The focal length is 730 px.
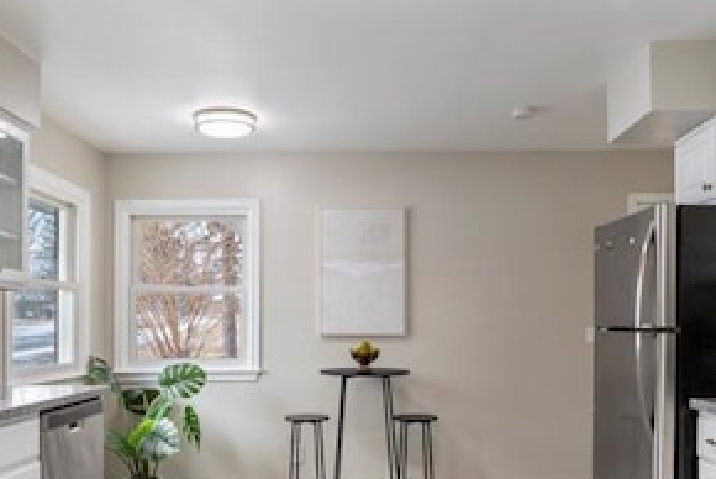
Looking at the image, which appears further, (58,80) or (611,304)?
(58,80)

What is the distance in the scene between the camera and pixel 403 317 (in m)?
5.18

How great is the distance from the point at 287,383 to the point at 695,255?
3105 millimetres

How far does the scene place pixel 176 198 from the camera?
5386 millimetres

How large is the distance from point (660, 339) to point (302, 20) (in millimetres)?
1948

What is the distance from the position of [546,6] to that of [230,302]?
3.18 metres

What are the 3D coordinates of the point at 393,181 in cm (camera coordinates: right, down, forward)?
(26, -39, 535)

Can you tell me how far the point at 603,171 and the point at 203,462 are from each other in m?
3.53

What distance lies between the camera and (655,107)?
3.36 metres

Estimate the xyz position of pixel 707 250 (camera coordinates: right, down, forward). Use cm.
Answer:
(136, 6, 287)

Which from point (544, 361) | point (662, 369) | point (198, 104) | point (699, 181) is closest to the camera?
point (662, 369)

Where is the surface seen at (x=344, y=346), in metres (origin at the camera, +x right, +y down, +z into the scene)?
(-0.10, 0.79, 5.20)

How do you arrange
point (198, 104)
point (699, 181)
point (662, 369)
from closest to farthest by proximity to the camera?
point (662, 369)
point (699, 181)
point (198, 104)

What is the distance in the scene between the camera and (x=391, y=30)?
3.28 meters

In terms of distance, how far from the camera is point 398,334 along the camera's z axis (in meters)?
5.17

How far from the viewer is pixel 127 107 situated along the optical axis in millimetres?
4327

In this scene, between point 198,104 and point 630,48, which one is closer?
point 630,48

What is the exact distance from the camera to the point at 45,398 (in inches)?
115

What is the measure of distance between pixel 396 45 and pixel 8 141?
181 centimetres

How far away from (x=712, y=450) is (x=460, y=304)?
104 inches

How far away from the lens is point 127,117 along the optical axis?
4525 millimetres

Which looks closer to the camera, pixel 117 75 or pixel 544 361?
pixel 117 75

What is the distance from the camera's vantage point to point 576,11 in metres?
3.10
